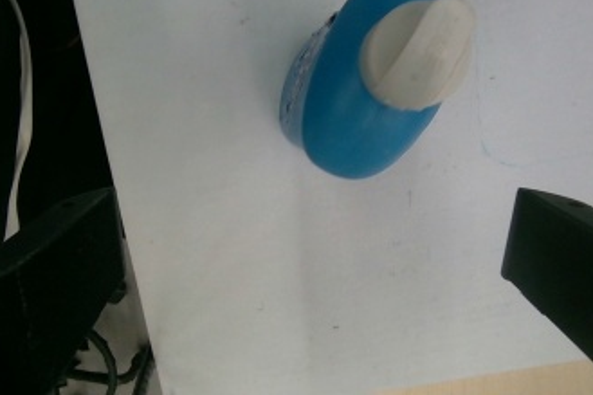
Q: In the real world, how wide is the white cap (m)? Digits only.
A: 0.031
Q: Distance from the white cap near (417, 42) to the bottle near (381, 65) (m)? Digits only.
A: 0.012
